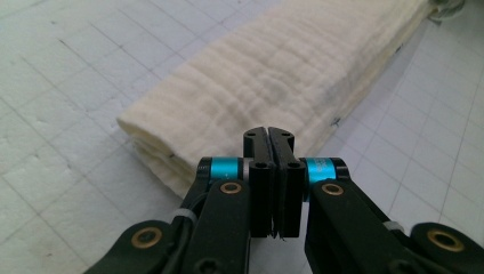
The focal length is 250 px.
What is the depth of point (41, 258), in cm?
9.0
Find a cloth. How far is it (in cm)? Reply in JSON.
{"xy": [274, 73], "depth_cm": 11.9}
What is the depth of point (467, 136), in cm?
16.2
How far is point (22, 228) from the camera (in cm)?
9.3
